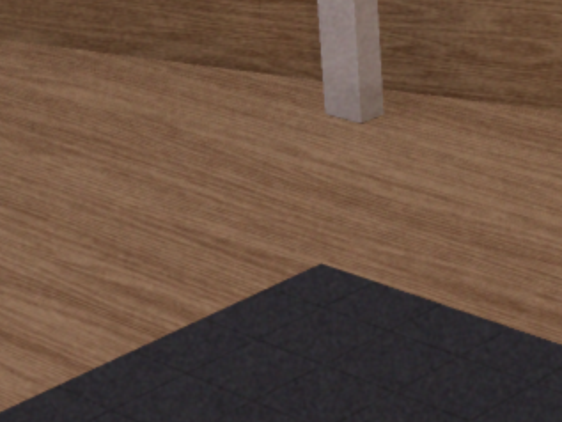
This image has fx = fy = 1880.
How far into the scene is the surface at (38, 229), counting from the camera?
2.61 meters.
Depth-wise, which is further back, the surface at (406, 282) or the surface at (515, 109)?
The surface at (515, 109).
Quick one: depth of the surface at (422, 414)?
0.67 meters.
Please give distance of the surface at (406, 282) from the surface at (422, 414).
1.68 meters.
